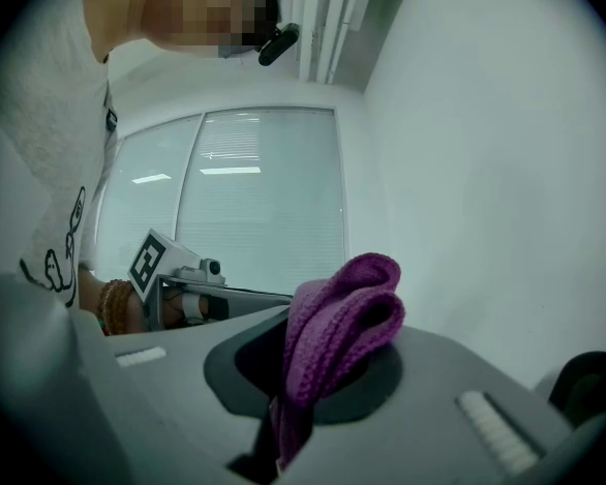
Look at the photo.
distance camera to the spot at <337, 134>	101.4 cm
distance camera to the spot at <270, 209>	95.5 cm
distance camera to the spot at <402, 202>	78.5 cm
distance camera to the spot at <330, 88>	105.8 cm
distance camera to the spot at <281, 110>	103.3 cm
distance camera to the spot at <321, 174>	98.5 cm
